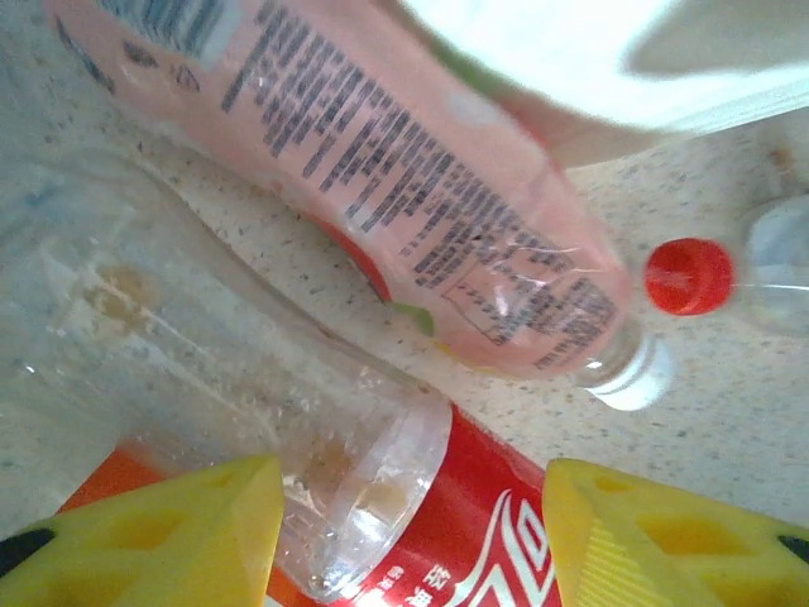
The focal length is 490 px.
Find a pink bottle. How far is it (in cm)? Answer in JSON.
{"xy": [419, 216], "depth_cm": 12.3}
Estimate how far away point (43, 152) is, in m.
0.147
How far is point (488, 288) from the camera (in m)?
0.130
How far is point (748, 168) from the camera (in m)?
0.248
